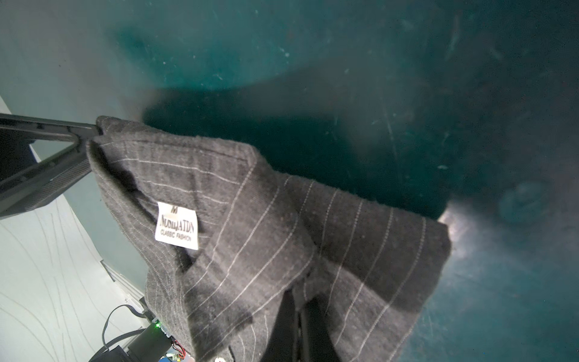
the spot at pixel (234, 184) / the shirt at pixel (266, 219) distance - 2.1 centimeters
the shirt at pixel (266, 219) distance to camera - 8.6 centimeters
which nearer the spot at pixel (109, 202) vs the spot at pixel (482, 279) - The spot at pixel (482, 279)
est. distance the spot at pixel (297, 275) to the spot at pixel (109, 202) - 14.7 centimeters
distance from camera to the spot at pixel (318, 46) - 8.1 centimeters
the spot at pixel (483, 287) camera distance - 8.4 centimeters
